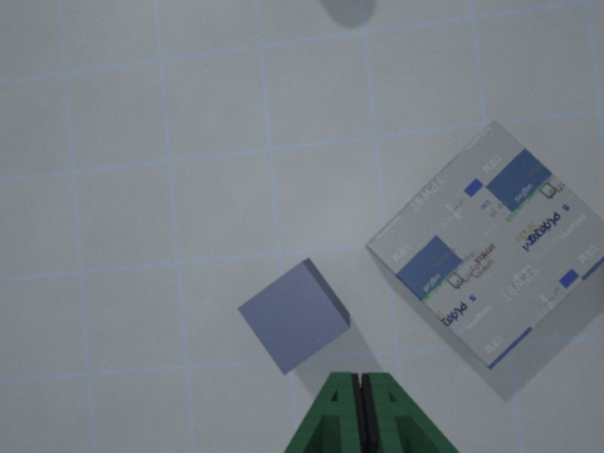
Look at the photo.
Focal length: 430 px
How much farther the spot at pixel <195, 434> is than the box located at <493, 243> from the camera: four centimetres.
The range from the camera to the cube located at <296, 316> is twenty centimetres.
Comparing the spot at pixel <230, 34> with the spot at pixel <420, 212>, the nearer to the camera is the spot at pixel <420, 212>.
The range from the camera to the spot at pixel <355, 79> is twenty-four centimetres.
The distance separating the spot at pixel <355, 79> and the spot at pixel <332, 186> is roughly six centimetres.
